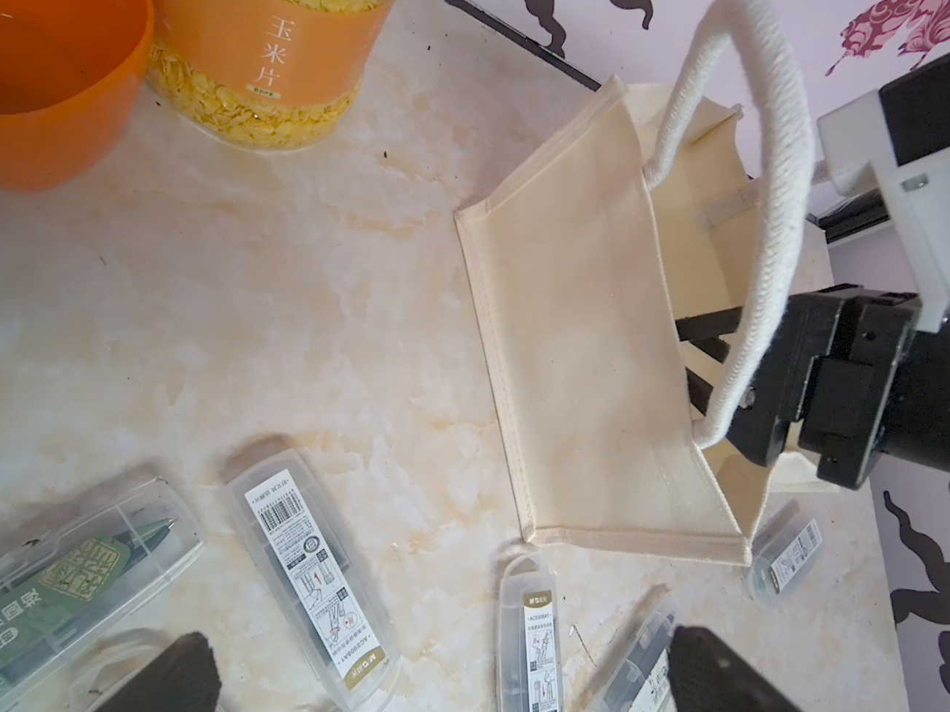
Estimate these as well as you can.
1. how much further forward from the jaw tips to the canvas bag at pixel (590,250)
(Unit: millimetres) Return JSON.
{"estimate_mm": 218}
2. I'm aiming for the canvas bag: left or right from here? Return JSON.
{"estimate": "right"}
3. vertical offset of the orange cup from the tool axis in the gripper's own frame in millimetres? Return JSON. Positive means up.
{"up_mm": 116}
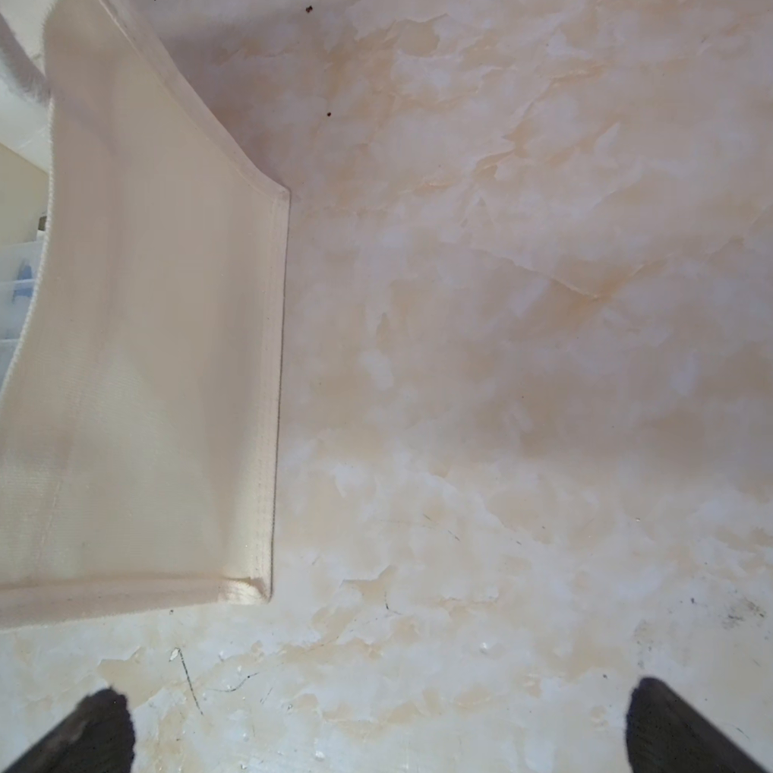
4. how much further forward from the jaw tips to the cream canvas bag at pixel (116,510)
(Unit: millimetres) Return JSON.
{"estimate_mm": 103}
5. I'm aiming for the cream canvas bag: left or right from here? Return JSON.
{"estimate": "left"}
